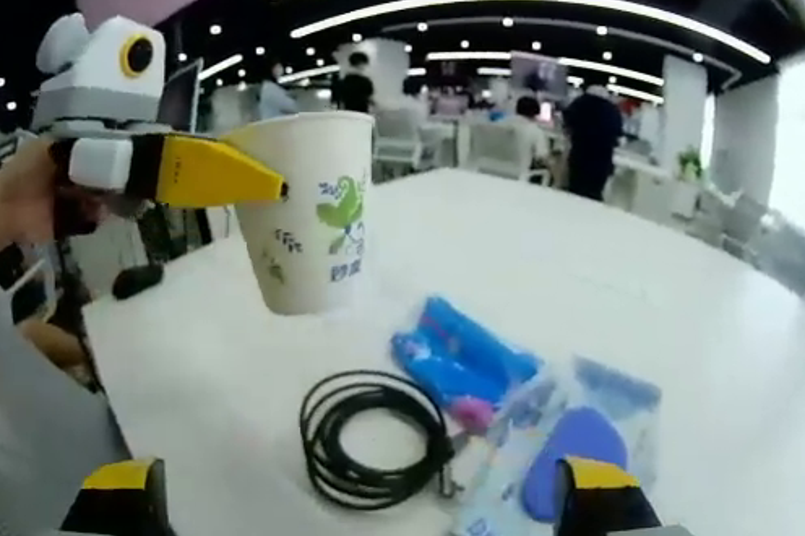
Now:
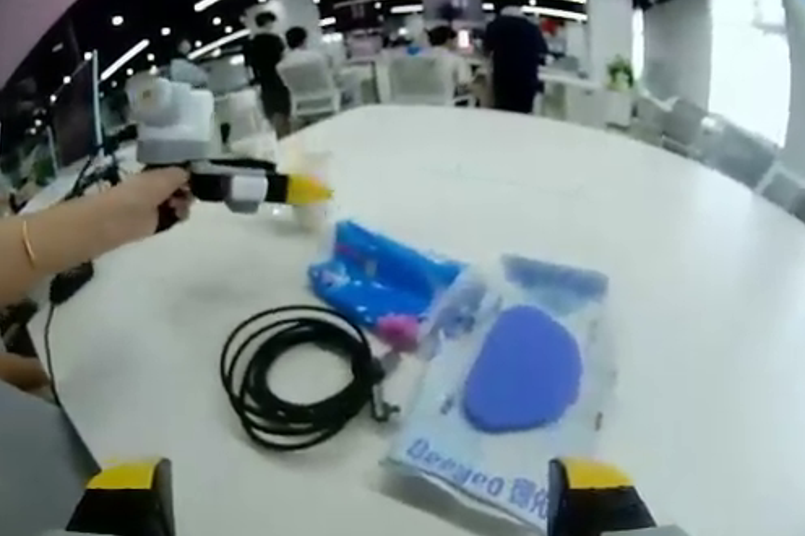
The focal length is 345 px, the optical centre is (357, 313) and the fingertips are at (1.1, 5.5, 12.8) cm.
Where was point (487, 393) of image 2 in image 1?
[544, 486]
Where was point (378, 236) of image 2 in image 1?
[464, 316]
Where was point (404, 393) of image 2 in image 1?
[470, 475]
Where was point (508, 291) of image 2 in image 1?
[575, 391]
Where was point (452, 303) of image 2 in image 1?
[525, 397]
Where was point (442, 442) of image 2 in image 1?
[499, 525]
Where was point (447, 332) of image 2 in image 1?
[515, 422]
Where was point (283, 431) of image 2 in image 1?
[350, 490]
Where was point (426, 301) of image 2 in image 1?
[501, 390]
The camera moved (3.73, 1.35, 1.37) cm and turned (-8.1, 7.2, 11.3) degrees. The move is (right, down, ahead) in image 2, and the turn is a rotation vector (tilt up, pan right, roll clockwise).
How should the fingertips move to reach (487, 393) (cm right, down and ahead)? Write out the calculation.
Same point in image 1: (544, 486)
Lens distortion: too large to triangulate
Depth by eye ≈ 19.9 cm
Right of the camera ≈ 8.1 cm
Down from the camera ≈ 5.0 cm
Offset = (right, down, depth) − fingertips = (8.1, 5.0, 19.9) − (1.1, 5.5, 12.8) = (7.0, -0.5, 7.1) cm
Is that point where the fingertips would close? no
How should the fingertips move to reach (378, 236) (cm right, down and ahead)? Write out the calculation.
Same point in image 1: (464, 316)
Lens distortion: too large to triangulate
Depth by eye ≈ 29.6 cm
Right of the camera ≈ 1.9 cm
Down from the camera ≈ -6.8 cm
Offset = (right, down, depth) − fingertips = (1.9, -6.8, 29.6) − (1.1, 5.5, 12.8) = (0.8, -12.3, 16.8) cm
Is that point where the fingertips would close? no
